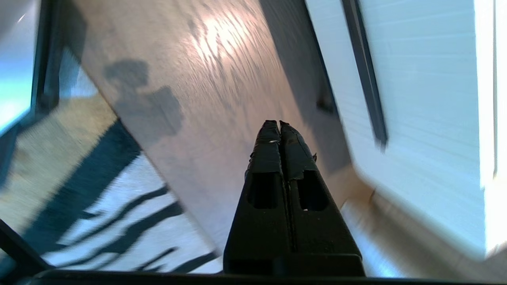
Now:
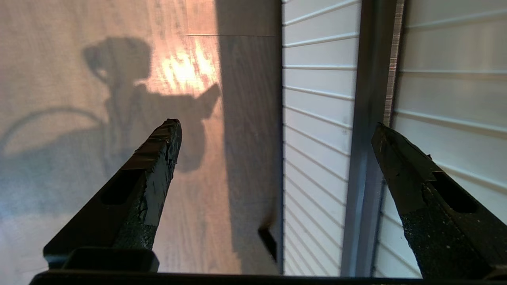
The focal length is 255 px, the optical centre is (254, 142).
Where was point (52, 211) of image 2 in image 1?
[196, 120]
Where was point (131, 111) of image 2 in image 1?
[218, 47]
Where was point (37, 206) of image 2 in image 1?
[188, 119]
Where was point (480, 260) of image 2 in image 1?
on the gripper
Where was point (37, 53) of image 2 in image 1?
[164, 29]
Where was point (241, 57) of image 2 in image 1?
out of view
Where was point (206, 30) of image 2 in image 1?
out of view
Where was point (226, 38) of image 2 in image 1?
out of view
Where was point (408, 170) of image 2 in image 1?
on the gripper
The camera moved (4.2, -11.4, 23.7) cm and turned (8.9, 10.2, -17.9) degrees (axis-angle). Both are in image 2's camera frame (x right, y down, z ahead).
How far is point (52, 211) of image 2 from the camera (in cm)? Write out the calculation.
In image 1: (196, 120)
Lens distortion: small
Without the rotation = (196, 120) rotated by (-8.9, -10.2, 17.9) degrees = (151, 134)
Parallax in x = 151 - 52 = 99 px
Pixels from centre = 151 - 254 = -103 px
Depth = (focal length × move right - pixels from centre × move ahead) / parallax = (255 × 4.2 - (-103) × 23.7) / 99 = (1071 - (-2441.1)) / 99 = 3512.1 / 99 = 35.5 cm
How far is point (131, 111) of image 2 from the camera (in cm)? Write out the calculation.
In image 1: (218, 47)
Lens distortion: small
Without the rotation = (218, 47) rotated by (-8.9, -10.2, 17.9) degrees = (199, 74)
Parallax in x = 199 - 131 = 68 px
Pixels from centre = 199 - 254 = -55 px
Depth = (focal length × move right - pixels from centre × move ahead) / parallax = (255 × 4.2 - (-55) × 23.7) / 68 = (1071 - (-1303.5)) / 68 = 2374.5 / 68 = 34.9 cm
